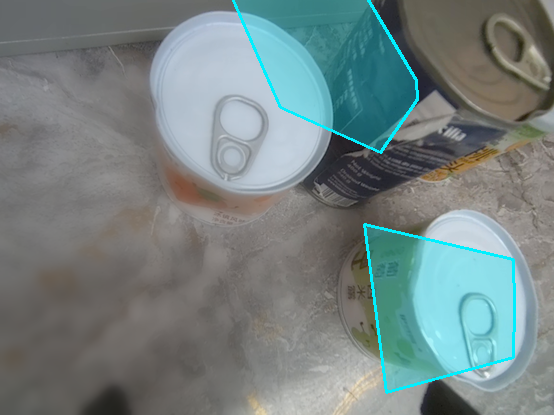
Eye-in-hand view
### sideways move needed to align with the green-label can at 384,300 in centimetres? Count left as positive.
-5.4

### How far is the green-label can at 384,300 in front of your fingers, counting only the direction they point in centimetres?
5.7

